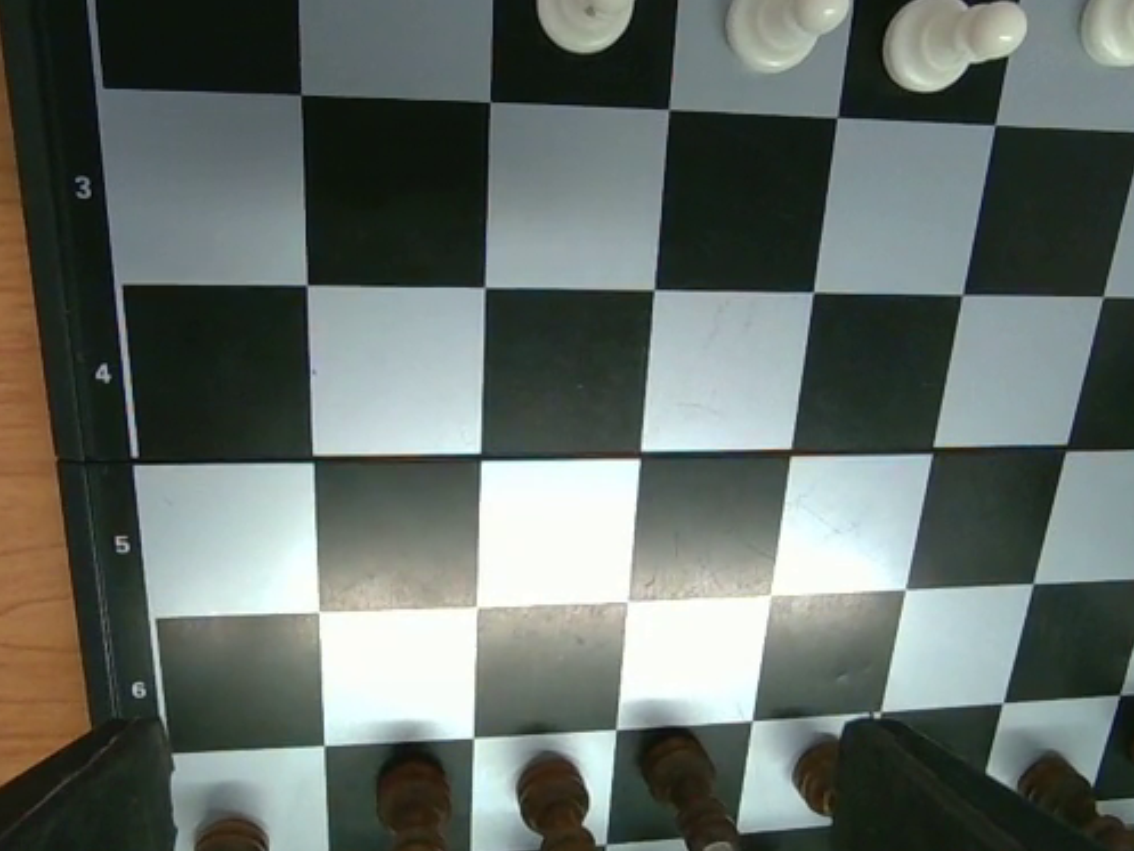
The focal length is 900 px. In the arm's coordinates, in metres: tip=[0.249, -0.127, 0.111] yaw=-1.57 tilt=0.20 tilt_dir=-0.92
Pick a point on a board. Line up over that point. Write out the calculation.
Board: pixel (523, 400)
Going straight down, the gripper lands at: (436, 501)
Offset right in the image: about 0.016 m
Offset up in the image: about 0.020 m
Image right, in the arm's axes = (cos(yaw), sin(yaw)) = (cos(-1.57), sin(-1.57)) = (0.001, -1.000)
Image up, in the arm's axes = (-sin(yaw), cos(yaw)) = (1.000, 0.001)
Move = offset right * image right + offset up * image up = 0.016 * (0.001, -1.000) + 0.020 * (1.000, 0.001) = (0.020, -0.016) m
Goal = tip + move = (0.249, -0.127) + (0.020, -0.016) = (0.269, -0.143) m
Length of the move = sqrt(0.020^2 + (-0.016)^2) = 0.026 m
Lined up before the move (within 0.02 m)? 0.026 >= 0.02, so no
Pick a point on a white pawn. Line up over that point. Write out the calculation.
White pawn: pixel (783, 12)
Going straight down, the gripper lands at: (436, 501)
Offset right in the image: about 0.056 m
Offset up in the image: about 0.086 m
Image right, in the arm's axes = (cos(yaw), sin(yaw)) = (cos(-1.57), sin(-1.57)) = (0.001, -1.000)
Image up, in the arm's axes = (-sin(yaw), cos(yaw)) = (1.000, 0.001)
Move = offset right * image right + offset up * image up = 0.056 * (0.001, -1.000) + 0.086 * (1.000, 0.001) = (0.086, -0.056) m
Goal = tip + move = (0.249, -0.127) + (0.086, -0.056) = (0.335, -0.183) m
Length of the move = sqrt(0.086^2 + (-0.056)^2) = 0.103 m
Lined up before the move (within 0.02 m)? 0.103 >= 0.02, so no
